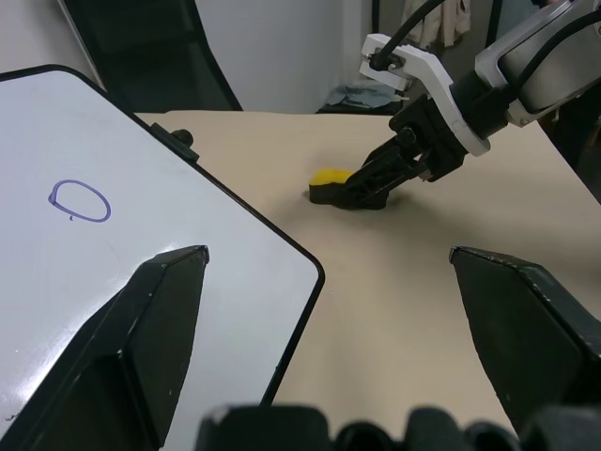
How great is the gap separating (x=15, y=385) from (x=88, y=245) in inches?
2.23

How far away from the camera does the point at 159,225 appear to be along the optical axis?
0.579ft

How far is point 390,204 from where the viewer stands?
1.157ft

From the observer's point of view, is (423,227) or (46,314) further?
(423,227)

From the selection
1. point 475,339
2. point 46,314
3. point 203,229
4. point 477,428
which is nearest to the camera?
point 477,428

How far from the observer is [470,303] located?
9.3 cm

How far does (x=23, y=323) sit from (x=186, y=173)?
0.11 meters

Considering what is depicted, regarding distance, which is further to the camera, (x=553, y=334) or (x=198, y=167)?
(x=198, y=167)

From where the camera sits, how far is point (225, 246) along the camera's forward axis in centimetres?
19.0

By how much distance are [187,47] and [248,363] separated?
918 mm

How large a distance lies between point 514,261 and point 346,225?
0.25m

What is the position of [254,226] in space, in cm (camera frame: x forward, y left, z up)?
(21.0, 2.6, 0.1)

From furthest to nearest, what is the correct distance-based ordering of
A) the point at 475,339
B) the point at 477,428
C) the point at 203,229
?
the point at 203,229 → the point at 475,339 → the point at 477,428

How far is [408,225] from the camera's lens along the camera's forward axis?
323 millimetres

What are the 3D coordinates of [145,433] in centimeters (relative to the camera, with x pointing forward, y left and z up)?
(6.6, 2.8, -3.7)

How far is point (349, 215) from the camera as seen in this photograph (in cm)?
34.2

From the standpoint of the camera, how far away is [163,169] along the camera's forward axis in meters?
0.20

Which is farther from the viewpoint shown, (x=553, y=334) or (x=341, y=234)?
(x=341, y=234)

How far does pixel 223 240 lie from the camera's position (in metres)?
0.19

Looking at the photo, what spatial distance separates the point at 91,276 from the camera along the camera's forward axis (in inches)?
5.69

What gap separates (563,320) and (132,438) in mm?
77

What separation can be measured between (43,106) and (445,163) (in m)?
0.27

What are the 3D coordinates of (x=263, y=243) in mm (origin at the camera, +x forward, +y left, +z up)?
(205, 20, -9)
